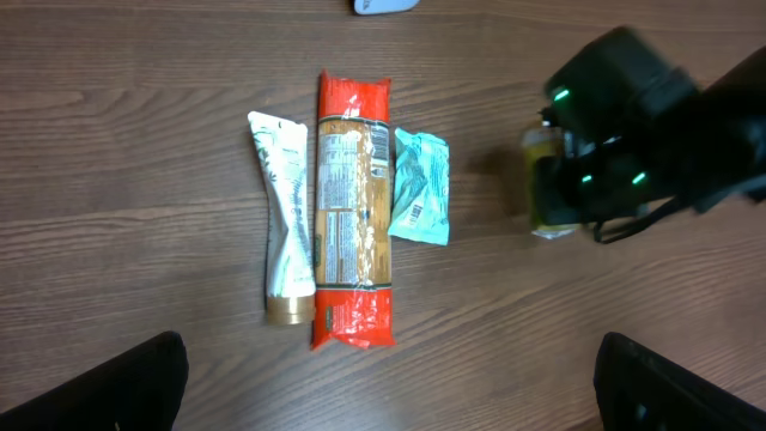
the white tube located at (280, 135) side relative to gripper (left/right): left
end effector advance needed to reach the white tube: 32.6cm
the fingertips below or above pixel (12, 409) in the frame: above
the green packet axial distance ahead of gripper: 34.4cm
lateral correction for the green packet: right
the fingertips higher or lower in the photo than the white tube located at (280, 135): lower
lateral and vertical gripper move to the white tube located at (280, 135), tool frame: 10.7cm left, then 3.0cm down
